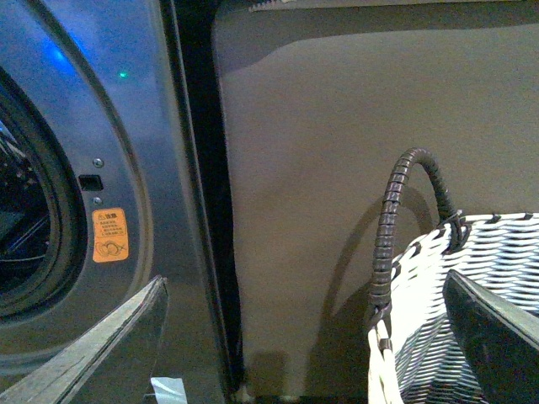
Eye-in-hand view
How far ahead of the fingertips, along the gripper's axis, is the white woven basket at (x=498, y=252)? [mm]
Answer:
191
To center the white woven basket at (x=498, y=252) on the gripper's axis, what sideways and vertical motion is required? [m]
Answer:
0.221 to the right / 0.139 down
